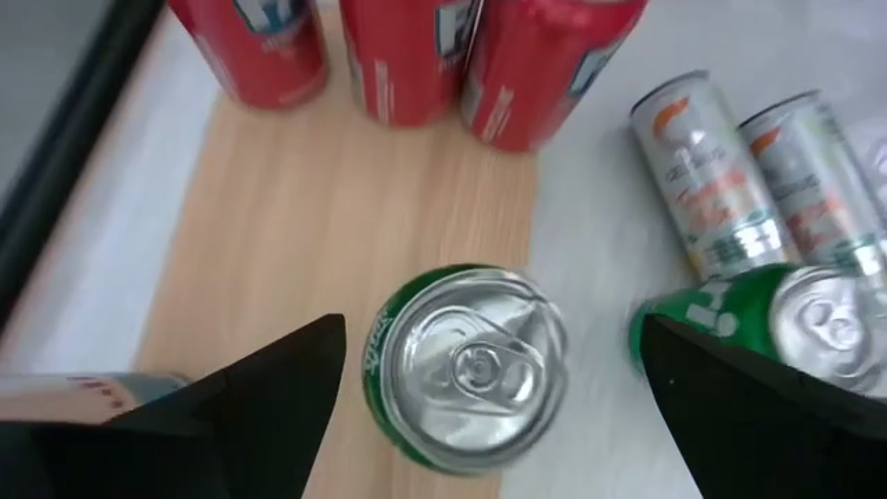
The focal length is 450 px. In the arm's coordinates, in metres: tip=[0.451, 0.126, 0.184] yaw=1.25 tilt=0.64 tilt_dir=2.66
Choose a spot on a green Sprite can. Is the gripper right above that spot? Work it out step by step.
Green Sprite can: at (466, 344)
Where the gripper would land: (477, 338)
Error right in the image ≈ -0.003 m
Error up in the image ≈ -0.001 m
Image right, in the arm's axes = (cos(yaw), sin(yaw)) = (cos(1.25), sin(1.25)) = (0.315, 0.949)
Image up, in the arm's axes = (-sin(yaw), cos(yaw)) = (-0.949, 0.315)
Move = error right × image right + error up × image up = -0.003 × (0.315, 0.949) + (-0.001) × (-0.949, 0.315) = (0.000, -0.003) m
Target = tip + move = (0.451, 0.126) + (0.000, -0.003) = (0.451, 0.123) m
Distance to move = √(0.000² + (-0.003)²) = 0.003 m
Lined up (within 0.02 m)? 0.003 < 0.02, so yes
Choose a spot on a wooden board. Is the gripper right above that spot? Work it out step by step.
Wooden board: at (337, 203)
Where the gripper would land: (477, 338)
Error right in the image ≈ -0.057 m
Error up in the image ≈ 0.086 m
Image right, in the arm's axes = (cos(yaw), sin(yaw)) = (cos(1.25), sin(1.25)) = (0.315, 0.949)
Image up, in the arm's axes = (-sin(yaw), cos(yaw)) = (-0.949, 0.315)
Move = error right × image right + error up × image up = -0.057 × (0.315, 0.949) + 0.086 × (-0.949, 0.315) = (-0.100, -0.027) m
Target = tip + move = (0.451, 0.126) + (-0.100, -0.027) = (0.351, 0.099) m
Distance to move = √((-0.100)² + (-0.027)²) = 0.104 m
Lined up (within 0.02 m)? 0.104 ≥ 0.02, so no
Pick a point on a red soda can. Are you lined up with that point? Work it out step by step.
Red soda can: at (546, 43)
Where the gripper would land: (477, 338)
Error right in the image ≈ 0.034 m
Error up in the image ≈ 0.119 m
Image right, in the arm's axes = (cos(yaw), sin(yaw)) = (cos(1.25), sin(1.25)) = (0.315, 0.949)
Image up, in the arm's axes = (-sin(yaw), cos(yaw)) = (-0.949, 0.315)
Move = error right × image right + error up × image up = 0.034 × (0.315, 0.949) + 0.119 × (-0.949, 0.315) = (-0.102, 0.070) m
Target = tip + move = (0.451, 0.126) + (-0.102, 0.070) = (0.349, 0.196) m
Distance to move = √((-0.102)² + 0.070²) = 0.124 m
Lined up (within 0.02 m)? 0.124 ≥ 0.02, so no
